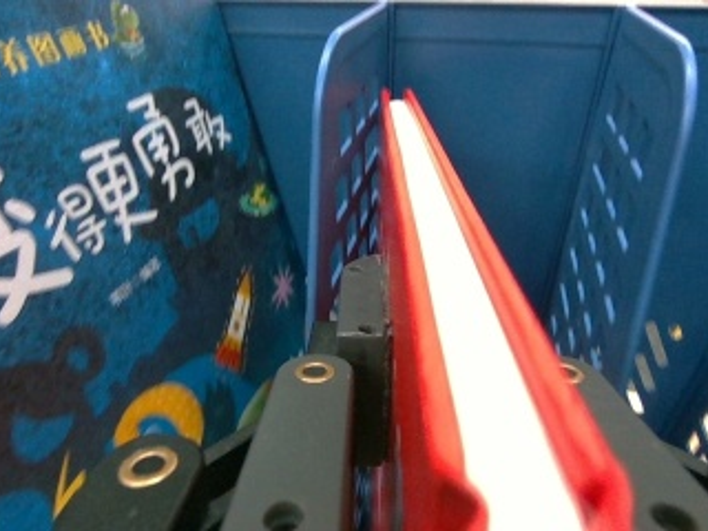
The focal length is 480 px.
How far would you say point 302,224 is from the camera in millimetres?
243

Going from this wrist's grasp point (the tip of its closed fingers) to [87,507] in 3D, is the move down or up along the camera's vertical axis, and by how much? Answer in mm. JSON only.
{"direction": "down", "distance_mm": 21}

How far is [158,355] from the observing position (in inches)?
6.47

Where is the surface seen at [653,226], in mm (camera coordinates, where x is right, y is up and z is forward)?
(69, 9, 108)

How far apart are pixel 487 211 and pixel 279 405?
6.57 inches

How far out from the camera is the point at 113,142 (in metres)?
0.147

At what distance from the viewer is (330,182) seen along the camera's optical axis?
0.433ft

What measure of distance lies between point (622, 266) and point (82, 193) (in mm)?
151

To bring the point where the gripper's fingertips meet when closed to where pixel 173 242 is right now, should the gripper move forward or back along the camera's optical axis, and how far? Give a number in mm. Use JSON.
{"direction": "forward", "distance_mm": 59}

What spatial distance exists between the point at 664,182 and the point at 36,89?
0.507ft

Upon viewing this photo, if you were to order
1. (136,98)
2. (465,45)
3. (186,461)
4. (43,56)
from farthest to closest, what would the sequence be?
(465,45) > (136,98) > (43,56) > (186,461)

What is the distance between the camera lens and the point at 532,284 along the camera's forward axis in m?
0.227

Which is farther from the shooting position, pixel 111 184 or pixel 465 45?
pixel 465 45

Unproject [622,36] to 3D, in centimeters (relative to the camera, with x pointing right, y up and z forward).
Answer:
(8.8, 7.5, 15.2)

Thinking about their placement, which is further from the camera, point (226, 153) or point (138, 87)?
point (226, 153)

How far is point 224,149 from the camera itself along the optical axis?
0.196 metres

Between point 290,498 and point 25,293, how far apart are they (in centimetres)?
10.6

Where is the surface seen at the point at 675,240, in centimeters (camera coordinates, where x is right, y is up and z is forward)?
(13.7, 1.1, 19.8)

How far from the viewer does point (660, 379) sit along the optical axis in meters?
0.243

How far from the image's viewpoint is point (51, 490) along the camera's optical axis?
0.130 metres

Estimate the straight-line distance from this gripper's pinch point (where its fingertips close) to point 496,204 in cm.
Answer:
11.4

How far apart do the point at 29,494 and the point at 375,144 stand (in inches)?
5.89

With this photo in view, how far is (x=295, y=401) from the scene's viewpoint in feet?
0.220

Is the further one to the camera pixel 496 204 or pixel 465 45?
pixel 496 204

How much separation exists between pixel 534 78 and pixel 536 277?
0.091 metres

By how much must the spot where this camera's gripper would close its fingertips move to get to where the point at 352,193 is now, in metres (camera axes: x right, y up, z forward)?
(-0.013, 0.030, 0.047)

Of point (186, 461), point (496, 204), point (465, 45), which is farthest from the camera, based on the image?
point (496, 204)
